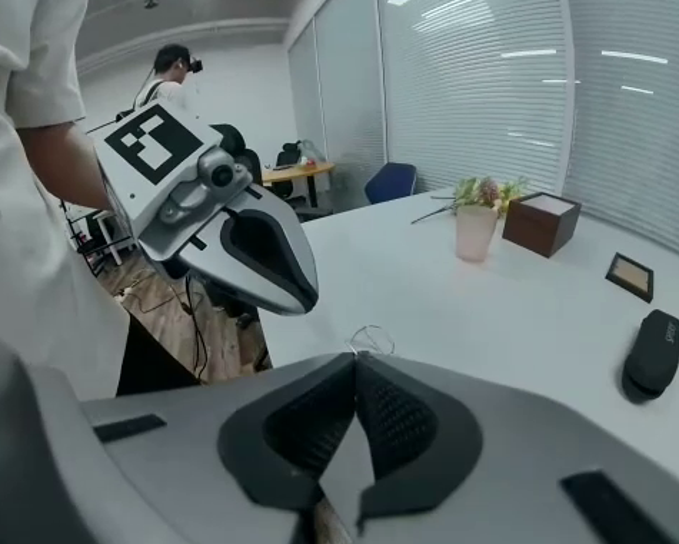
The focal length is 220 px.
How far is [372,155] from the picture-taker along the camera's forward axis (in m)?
1.539

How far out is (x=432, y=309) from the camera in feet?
1.006

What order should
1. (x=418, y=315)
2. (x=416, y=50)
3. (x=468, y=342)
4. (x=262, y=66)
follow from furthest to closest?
(x=262, y=66) → (x=416, y=50) → (x=418, y=315) → (x=468, y=342)

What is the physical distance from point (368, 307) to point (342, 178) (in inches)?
81.54

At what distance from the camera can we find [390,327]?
0.293 metres

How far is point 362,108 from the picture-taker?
140.3cm

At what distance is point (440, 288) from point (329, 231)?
345 mm

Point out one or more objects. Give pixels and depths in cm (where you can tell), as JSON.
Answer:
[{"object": "glasses", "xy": [373, 340]}, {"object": "brown box", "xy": [543, 225], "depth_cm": 33.6}]

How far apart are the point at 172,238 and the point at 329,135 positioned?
7.768 ft

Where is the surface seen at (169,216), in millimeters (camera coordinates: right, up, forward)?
(-119, 35, 128)

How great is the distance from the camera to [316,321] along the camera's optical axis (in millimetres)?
319

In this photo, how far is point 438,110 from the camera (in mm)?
880

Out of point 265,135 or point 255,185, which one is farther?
point 265,135

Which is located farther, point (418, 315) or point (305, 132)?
point (305, 132)

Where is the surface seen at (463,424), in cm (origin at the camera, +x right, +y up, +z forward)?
(3.1, -4.1, 4.6)

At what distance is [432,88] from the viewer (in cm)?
83.6

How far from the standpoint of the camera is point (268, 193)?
0.595 feet

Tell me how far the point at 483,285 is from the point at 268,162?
3.369 m
